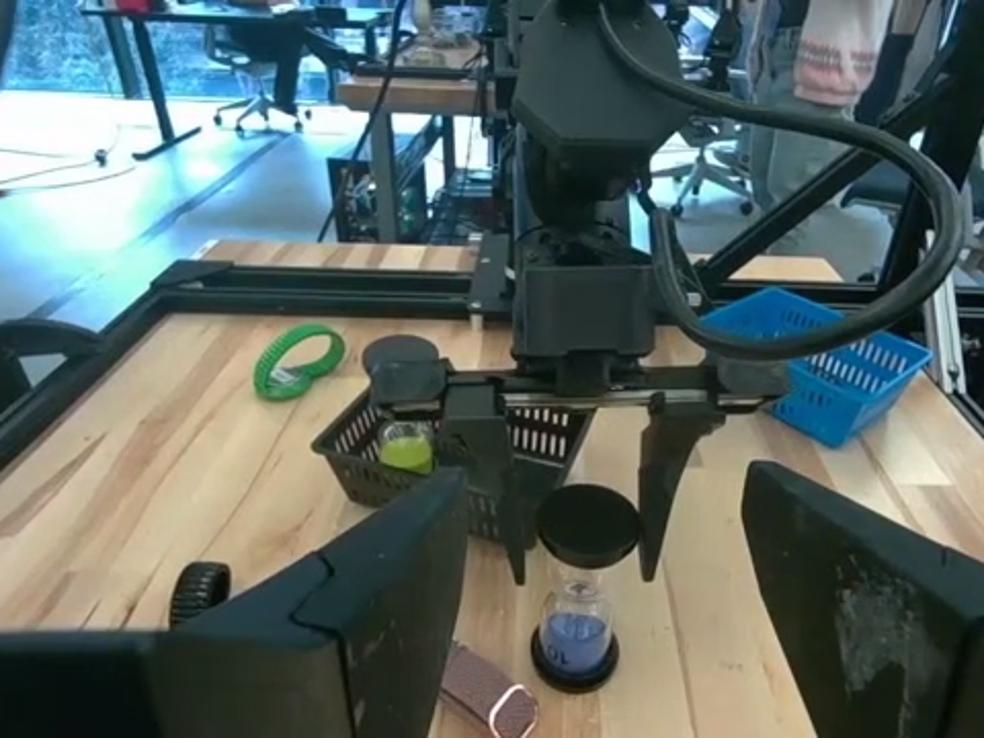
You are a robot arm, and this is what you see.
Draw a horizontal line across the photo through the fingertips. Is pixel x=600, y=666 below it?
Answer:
Yes.
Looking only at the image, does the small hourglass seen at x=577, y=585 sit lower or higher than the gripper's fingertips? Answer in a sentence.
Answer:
The small hourglass seen at x=577, y=585 is lower in the image.
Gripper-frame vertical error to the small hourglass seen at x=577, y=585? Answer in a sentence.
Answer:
Move 5.7 inches down.
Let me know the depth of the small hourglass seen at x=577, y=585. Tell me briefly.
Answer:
Somewhere near 12.3 inches.
